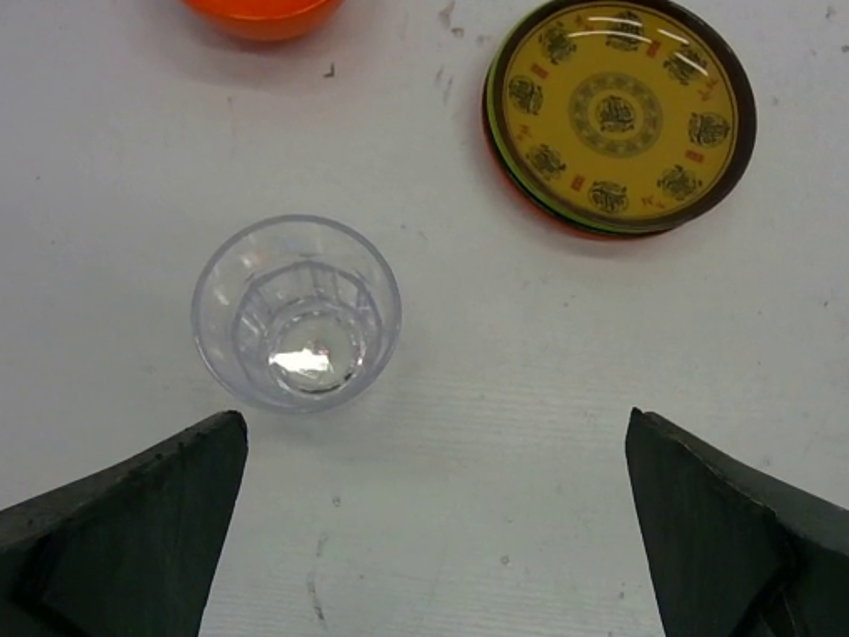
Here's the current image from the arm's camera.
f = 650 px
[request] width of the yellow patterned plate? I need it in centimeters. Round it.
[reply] about 15cm
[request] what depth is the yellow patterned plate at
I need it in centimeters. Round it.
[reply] about 38cm
